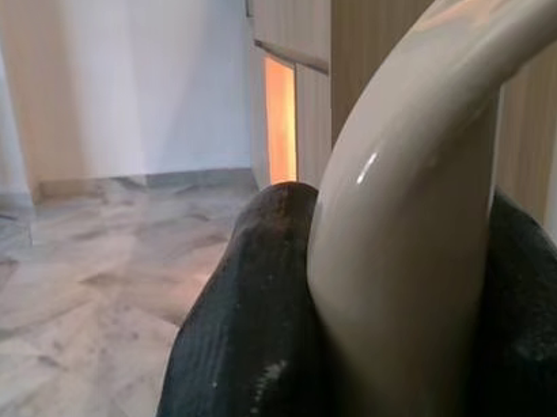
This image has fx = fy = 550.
camera depth of the point at x=310, y=291: 7 centimetres
closer one (the point at x=438, y=389, the point at x=325, y=35): The point at x=438, y=389
the point at x=349, y=338 camera distance: 6 centimetres
